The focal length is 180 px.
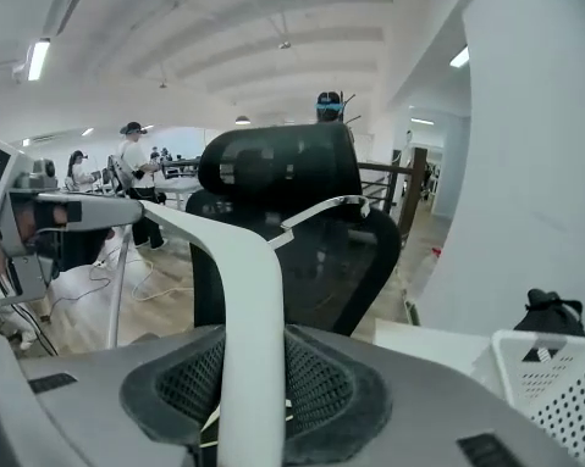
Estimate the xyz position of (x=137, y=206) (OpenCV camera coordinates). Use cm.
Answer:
(-15.2, -2.8, 14.4)

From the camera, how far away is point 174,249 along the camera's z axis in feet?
6.681

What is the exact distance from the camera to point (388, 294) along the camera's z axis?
166.3 centimetres

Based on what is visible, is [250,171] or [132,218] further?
[250,171]

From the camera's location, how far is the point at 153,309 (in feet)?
3.847

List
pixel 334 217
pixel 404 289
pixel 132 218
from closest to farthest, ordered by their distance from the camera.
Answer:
1. pixel 132 218
2. pixel 334 217
3. pixel 404 289

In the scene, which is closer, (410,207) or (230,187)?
(230,187)

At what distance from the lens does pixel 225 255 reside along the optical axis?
4.52 inches

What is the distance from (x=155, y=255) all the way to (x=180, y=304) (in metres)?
1.007

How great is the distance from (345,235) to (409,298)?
4.964ft

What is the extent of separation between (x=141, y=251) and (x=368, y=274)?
2.590 meters

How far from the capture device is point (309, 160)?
1.102 ft

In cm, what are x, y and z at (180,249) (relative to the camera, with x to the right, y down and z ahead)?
(-139.7, 20.0, 204.8)

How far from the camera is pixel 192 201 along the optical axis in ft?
1.496

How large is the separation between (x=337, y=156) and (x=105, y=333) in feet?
5.776

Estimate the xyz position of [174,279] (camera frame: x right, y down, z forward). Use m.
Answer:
(-1.126, 0.454, 1.525)

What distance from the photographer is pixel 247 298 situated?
0.104 m

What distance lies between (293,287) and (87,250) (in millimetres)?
394

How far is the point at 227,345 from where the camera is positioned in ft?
0.297

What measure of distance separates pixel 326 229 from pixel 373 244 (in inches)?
3.80

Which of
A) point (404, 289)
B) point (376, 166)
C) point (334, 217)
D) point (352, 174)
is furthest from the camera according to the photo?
point (376, 166)

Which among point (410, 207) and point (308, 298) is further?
point (410, 207)

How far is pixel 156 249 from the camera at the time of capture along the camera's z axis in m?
1.982
